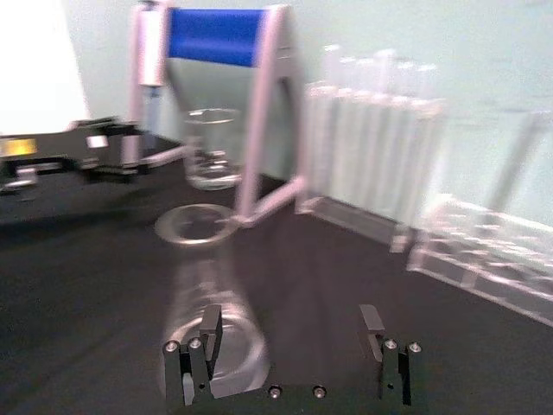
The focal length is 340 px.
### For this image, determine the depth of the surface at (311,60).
The surface at (311,60) sits about 19.0 inches away.

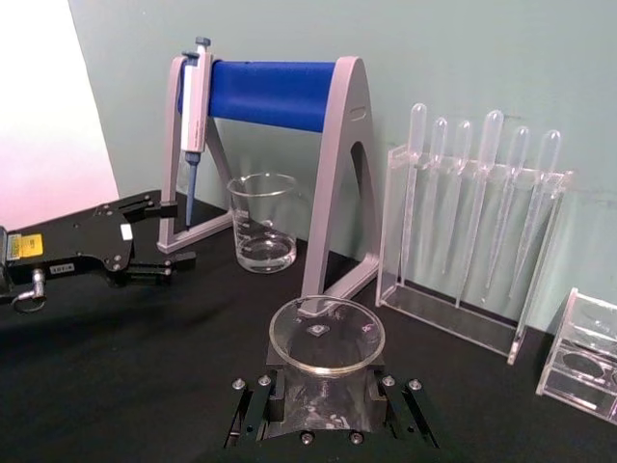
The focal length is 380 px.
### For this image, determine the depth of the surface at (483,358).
The surface at (483,358) sits about 14.5 inches away.

